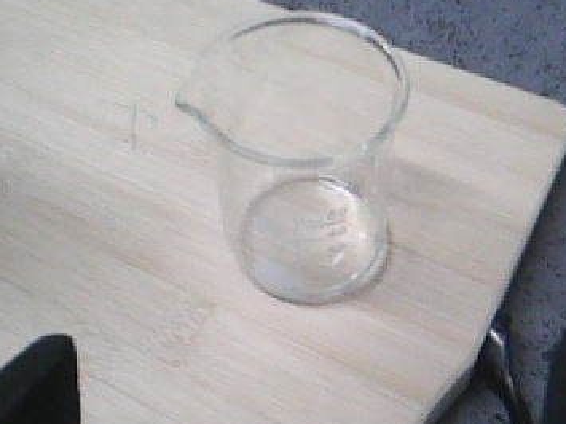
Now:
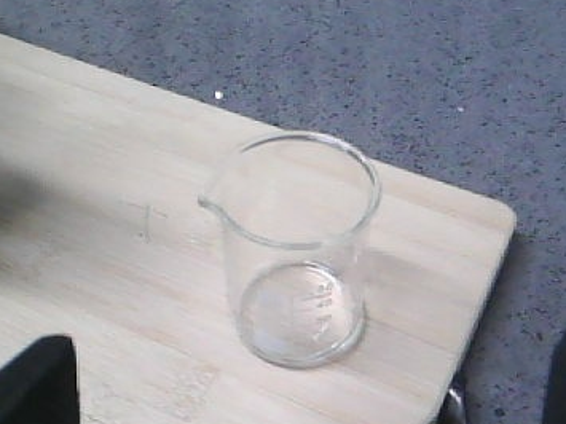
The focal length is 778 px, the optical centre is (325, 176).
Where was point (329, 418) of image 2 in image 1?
[343, 366]
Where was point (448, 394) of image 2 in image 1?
[488, 337]
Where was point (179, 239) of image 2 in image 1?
[171, 146]
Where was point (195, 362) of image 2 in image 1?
[186, 295]
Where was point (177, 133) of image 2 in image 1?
[173, 17]
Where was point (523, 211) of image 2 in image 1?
out of view
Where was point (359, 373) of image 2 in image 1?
[381, 311]
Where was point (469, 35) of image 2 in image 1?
out of view
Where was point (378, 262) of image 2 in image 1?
[407, 175]
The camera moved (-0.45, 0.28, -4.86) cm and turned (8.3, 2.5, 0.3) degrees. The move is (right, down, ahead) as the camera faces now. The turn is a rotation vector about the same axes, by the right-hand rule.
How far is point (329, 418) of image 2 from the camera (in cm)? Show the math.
In image 1: (343, 366)
Lens distortion: small
Corrected for the turn = (343, 366) rotated by (-8.3, -2.5, -0.3) degrees = (310, 491)
Parallax in y = 491 - 418 = 73 px
Pixels from centre = 491 - 176 = 315 px
Depth = (focal length · move down - pixels from centre · move ahead) / parallax = (778 · 0.28 - 315 · (-4.86)) / 73 = (217.84 - (-1530.9)) / 73 = 1748.74 / 73 = 24.0 cm
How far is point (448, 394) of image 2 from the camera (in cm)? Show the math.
In image 1: (488, 337)
Lens distortion: small
Corrected for the turn = (488, 337) rotated by (-8.3, -2.5, -0.3) degrees = (460, 456)
Parallax in y = 456 - 394 = 62 px
Pixels from centre = 456 - 176 = 280 px
Depth = (focal length · move down - pixels from centre · move ahead) / parallax = (778 · 0.28 - 280 · (-4.86)) / 62 = (217.84 - (-1360.8)) / 62 = 1578.64 / 62 = 25.5 cm
